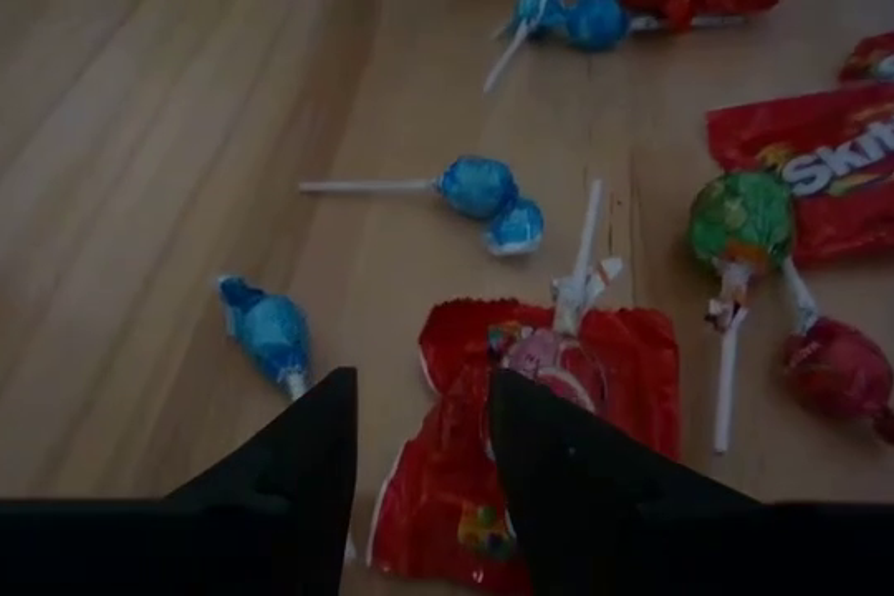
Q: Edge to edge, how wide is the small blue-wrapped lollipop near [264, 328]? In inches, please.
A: about 0.8in
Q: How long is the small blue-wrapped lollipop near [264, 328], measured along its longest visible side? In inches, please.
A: about 1.5in
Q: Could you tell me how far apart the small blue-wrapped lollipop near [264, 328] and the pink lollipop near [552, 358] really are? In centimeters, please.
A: about 7.8cm
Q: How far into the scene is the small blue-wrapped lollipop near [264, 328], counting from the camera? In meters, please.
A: about 0.151m
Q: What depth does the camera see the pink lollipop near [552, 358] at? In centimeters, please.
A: about 12.9cm
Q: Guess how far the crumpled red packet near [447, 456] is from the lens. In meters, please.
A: about 0.128m
